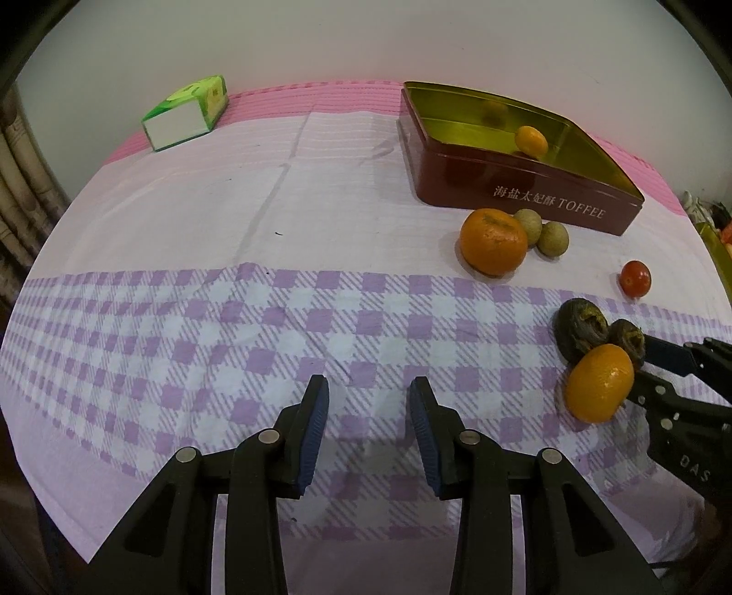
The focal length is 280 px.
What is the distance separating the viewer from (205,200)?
0.201 meters

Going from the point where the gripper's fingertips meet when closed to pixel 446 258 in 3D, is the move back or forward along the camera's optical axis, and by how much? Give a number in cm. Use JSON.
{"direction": "forward", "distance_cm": 3.8}

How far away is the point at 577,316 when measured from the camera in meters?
0.127

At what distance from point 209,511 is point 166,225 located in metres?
0.224

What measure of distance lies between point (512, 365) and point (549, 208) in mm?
140

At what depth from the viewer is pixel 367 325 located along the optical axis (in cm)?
14.6

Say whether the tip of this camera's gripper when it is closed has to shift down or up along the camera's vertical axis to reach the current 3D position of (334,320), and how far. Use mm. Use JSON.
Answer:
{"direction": "up", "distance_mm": 30}

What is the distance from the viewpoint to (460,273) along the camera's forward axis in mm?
163

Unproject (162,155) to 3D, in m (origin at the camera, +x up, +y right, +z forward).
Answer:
(0.207, -0.275, 0.262)

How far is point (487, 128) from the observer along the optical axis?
278mm

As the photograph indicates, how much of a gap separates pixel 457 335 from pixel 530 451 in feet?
0.243

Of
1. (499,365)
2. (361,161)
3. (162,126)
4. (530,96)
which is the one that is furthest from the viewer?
(530,96)

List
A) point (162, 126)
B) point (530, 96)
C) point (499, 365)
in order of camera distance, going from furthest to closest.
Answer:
point (530, 96) → point (162, 126) → point (499, 365)

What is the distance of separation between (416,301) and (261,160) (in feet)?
0.659

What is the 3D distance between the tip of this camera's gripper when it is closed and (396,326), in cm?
3.4

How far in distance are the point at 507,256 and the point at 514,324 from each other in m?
0.038

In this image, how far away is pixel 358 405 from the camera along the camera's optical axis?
0.126m

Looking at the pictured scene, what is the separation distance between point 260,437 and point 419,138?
19.9cm

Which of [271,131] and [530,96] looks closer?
[271,131]

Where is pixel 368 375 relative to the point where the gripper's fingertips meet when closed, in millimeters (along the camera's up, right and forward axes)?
(4, 1, 3)

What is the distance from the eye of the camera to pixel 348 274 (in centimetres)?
16.2

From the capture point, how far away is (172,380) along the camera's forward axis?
4.97 inches

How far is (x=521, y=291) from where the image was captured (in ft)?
0.517

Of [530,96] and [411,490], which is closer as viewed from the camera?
[411,490]

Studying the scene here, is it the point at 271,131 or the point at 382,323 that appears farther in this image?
the point at 271,131

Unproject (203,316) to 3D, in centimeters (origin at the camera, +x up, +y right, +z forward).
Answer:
(-0.4, -9.6, 14.6)

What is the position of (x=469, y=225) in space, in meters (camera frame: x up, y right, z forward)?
(0.049, 0.058, 0.151)
